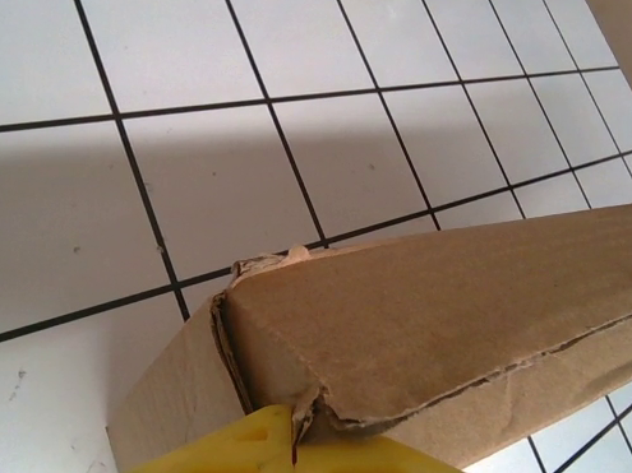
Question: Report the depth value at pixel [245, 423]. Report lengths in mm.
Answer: That's 82 millimeters.

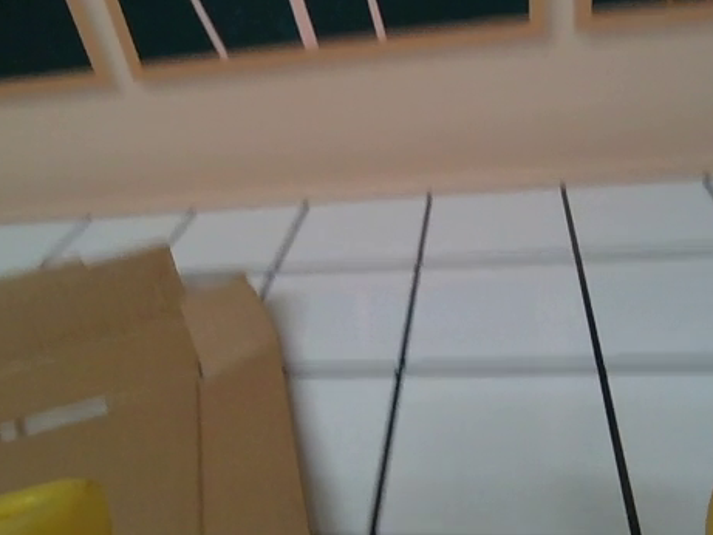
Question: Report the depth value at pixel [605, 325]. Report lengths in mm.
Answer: That's 315 millimeters.

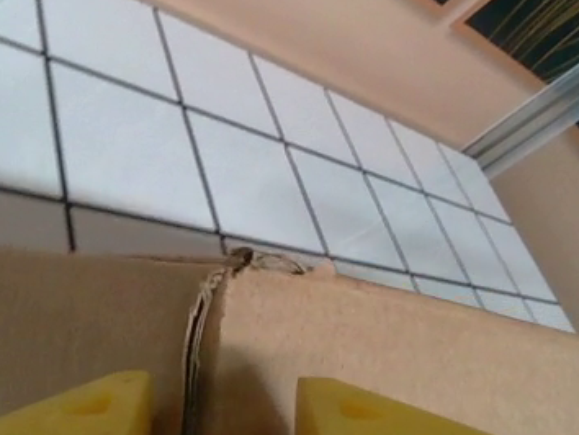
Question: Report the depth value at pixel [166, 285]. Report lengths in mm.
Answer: That's 100 millimeters.

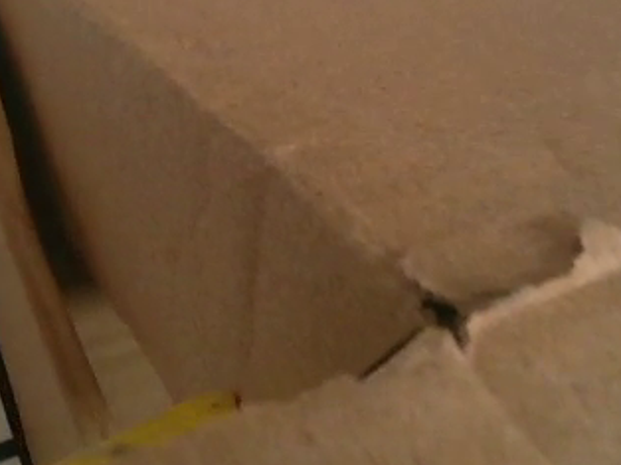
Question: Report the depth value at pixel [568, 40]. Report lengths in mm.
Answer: That's 122 millimeters.

